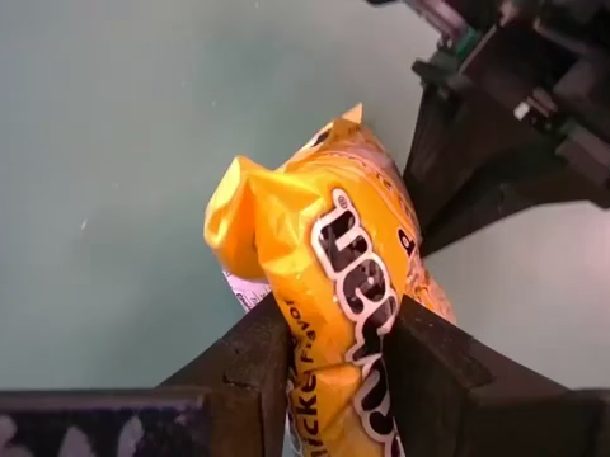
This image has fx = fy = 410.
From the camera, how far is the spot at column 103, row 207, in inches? The spot at column 103, row 207 has a depth from the camera of 4.3 inches.
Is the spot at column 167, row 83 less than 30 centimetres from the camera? yes
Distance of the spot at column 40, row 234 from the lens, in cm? In camera coordinates, the spot at column 40, row 234 has a depth of 10.0 centimetres.
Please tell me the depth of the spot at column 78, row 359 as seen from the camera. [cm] The spot at column 78, row 359 lies at roughly 10.1 centimetres from the camera.
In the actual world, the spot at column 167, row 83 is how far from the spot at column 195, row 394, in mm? A straight line from the spot at column 167, row 83 to the spot at column 195, row 394 would be 114 millimetres long.
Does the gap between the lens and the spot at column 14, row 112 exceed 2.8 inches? yes
